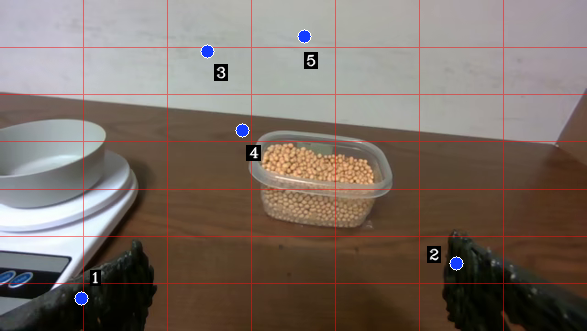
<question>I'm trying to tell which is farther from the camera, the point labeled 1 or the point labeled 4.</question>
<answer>The point labeled 4, I'd say.</answer>
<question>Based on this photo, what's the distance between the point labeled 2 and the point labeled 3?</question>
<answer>About 0.565 meters apart.</answer>
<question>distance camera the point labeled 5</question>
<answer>The point labeled 5 sits about 0.541 meters away.</answer>
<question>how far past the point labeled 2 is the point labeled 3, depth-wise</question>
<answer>That's about 0.471 meters.</answer>
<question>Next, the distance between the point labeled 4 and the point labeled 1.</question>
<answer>About 0.496 meters, straight-line.</answer>
